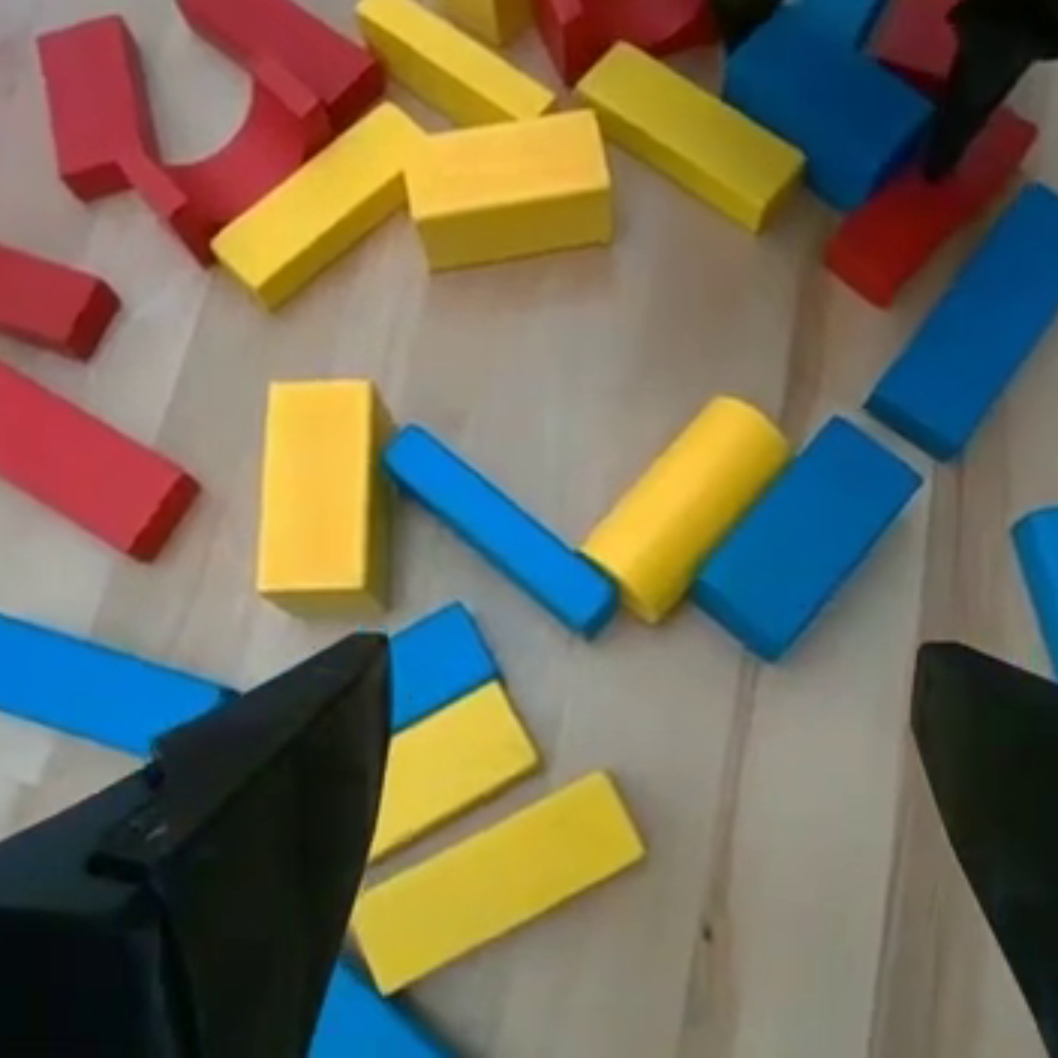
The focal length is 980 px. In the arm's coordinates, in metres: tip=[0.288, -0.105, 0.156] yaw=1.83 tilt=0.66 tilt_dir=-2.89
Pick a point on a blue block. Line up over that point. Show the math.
Blue block: at (500, 530)
Where the gripper would land: (601, 779)
Offset right in the image ≈ -0.027 m
Offset up in the image ≈ 0.065 m
Image right, in the arm's axes = (cos(yaw), sin(yaw)) = (cos(1.83), sin(1.83)) = (-0.256, 0.967)
Image up, in the arm's axes = (-sin(yaw), cos(yaw)) = (-0.967, -0.256)
Move = offset right × image right + offset up × image up = -0.027 × (-0.256, 0.967) + 0.065 × (-0.967, -0.256) = (-0.056, -0.043) m
Goal = tip + move = (0.288, -0.105) + (-0.056, -0.043) = (0.232, -0.148) m
Distance to move = √((-0.056)² + (-0.043)²) = 0.071 m
Lined up already (within 0.02 m)? 0.071 ≥ 0.02, so no
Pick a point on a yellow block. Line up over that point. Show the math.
Yellow block: at (323, 491)
Where the gripper would land: (601, 779)
Offset right in the image ≈ -0.076 m
Offset up in the image ≈ 0.075 m
Image right, in the arm's axes = (cos(yaw), sin(yaw)) = (cos(1.83), sin(1.83)) = (-0.256, 0.967)
Image up, in the arm's axes = (-sin(yaw), cos(yaw)) = (-0.967, -0.256)
Move = offset right × image right + offset up × image up = -0.076 × (-0.256, 0.967) + 0.075 × (-0.967, -0.256) = (-0.053, -0.093) m
Goal = tip + move = (0.288, -0.105) + (-0.053, -0.093) = (0.235, -0.198) m
Distance to move = √((-0.053)² + (-0.093)²) = 0.107 m
Lined up already (within 0.02 m)? 0.107 ≥ 0.02, so no
